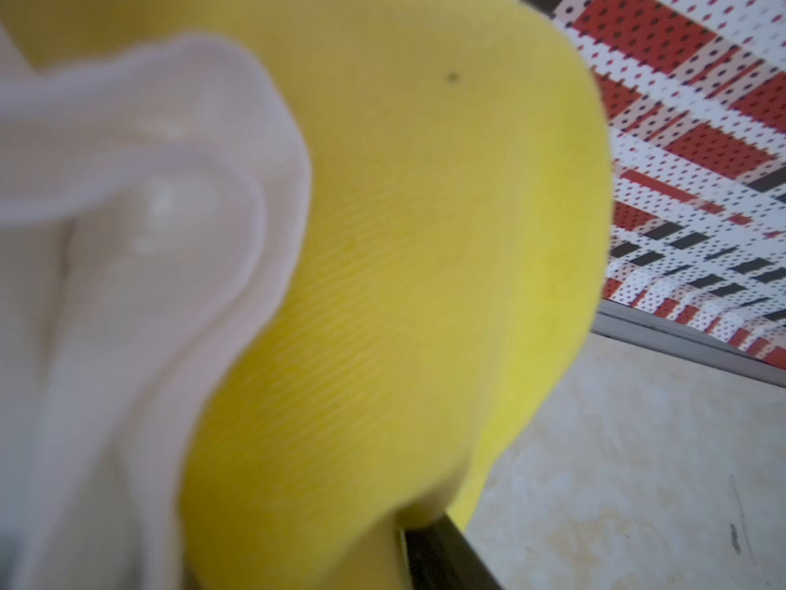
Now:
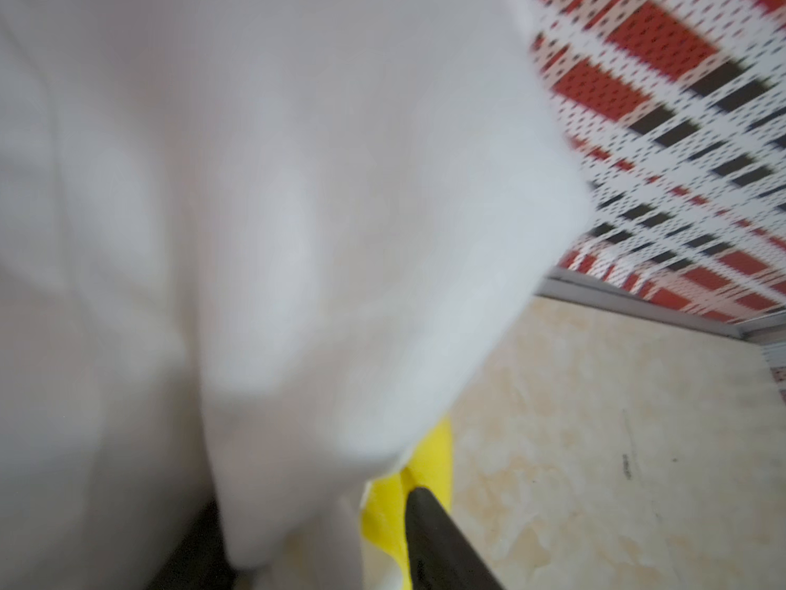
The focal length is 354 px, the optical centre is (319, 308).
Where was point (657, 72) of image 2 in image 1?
[785, 135]
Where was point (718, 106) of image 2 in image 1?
out of view
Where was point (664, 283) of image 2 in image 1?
[781, 342]
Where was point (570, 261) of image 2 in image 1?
[668, 310]
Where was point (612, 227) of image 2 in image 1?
[720, 279]
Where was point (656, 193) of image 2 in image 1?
[776, 248]
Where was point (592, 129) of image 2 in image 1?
[705, 185]
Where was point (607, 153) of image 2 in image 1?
[721, 207]
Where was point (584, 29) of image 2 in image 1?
[707, 97]
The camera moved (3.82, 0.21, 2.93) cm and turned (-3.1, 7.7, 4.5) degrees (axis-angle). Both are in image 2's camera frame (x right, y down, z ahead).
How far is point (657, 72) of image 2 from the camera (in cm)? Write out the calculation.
Same point in image 1: (785, 135)
Lens distortion: small, but non-square pixels can throw off triangulation
Depth by eye ≈ 21.4 cm
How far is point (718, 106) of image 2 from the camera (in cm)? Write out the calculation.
Same point in image 1: out of view, so can't triangulate
Depth by eye ≈ 23.3 cm
